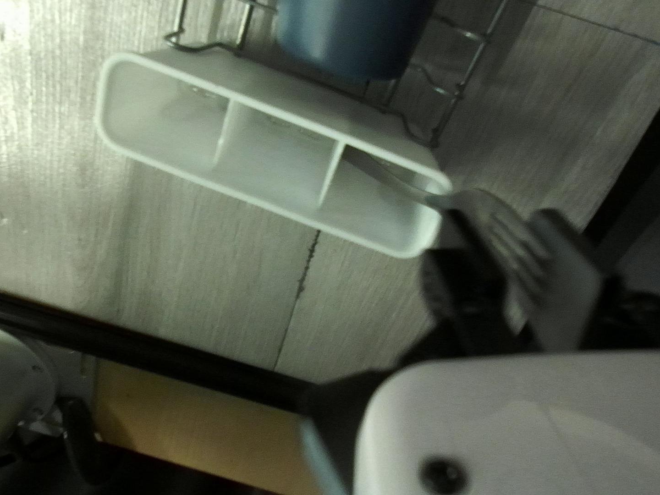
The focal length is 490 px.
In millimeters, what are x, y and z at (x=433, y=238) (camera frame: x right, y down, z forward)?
(45, -4, 222)

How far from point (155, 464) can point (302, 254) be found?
0.294 metres

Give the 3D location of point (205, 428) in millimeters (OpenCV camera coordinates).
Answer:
(-116, 169, 456)

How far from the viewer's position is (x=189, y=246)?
358 millimetres

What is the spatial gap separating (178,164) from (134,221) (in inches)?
6.06

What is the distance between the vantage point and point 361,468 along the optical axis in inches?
3.08

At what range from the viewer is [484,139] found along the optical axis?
30.2 centimetres

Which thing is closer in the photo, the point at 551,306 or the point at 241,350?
the point at 551,306

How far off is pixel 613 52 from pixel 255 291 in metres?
0.268

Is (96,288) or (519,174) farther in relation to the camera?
(96,288)

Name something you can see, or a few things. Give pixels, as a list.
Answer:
- fork (490, 212)

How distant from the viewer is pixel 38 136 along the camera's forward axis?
1.063 ft

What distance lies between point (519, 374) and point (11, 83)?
0.348 meters

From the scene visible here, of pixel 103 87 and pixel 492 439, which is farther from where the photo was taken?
pixel 103 87

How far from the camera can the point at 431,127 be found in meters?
0.301

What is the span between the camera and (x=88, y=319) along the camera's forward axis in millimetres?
401

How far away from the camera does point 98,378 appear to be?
17.02 inches

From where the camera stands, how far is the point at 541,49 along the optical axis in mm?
276
